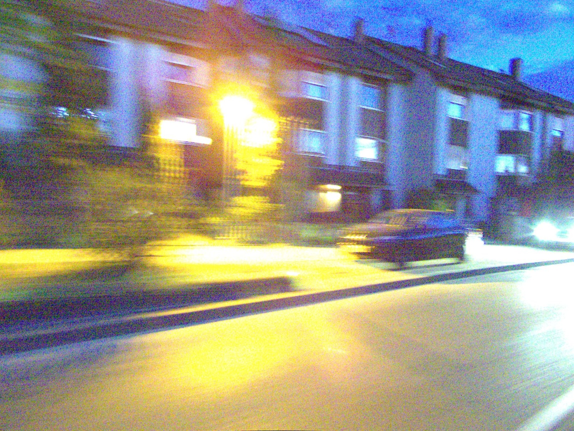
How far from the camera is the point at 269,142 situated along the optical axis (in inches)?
441

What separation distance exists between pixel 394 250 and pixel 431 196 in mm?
8887

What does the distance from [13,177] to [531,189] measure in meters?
25.4

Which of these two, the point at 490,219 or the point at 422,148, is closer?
the point at 422,148

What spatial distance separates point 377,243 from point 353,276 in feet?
4.86

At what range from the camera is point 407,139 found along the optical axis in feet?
67.0

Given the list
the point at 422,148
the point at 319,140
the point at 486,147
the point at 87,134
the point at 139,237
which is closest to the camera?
the point at 139,237

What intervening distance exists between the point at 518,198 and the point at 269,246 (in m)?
19.9

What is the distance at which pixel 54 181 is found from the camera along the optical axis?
347 inches

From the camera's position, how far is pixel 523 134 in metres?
21.8

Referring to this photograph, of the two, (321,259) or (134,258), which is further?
(321,259)

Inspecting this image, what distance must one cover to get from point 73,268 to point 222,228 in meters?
5.68

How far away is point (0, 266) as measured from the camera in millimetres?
5206

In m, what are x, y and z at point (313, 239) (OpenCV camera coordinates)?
(0.91, 0.80, 12.42)

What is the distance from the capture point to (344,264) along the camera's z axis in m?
8.72

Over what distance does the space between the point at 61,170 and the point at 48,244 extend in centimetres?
180

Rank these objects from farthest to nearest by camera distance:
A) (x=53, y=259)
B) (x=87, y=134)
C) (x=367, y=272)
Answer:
1. (x=87, y=134)
2. (x=367, y=272)
3. (x=53, y=259)

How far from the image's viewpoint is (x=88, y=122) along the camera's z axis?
28.7 feet

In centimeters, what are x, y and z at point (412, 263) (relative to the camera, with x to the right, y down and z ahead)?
(341, 124, 962)

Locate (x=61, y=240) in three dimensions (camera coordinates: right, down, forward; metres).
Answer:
(-5.65, 0.60, 8.77)

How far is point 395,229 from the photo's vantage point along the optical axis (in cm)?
867

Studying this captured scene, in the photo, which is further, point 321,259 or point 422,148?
point 422,148

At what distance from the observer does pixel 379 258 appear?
857 centimetres
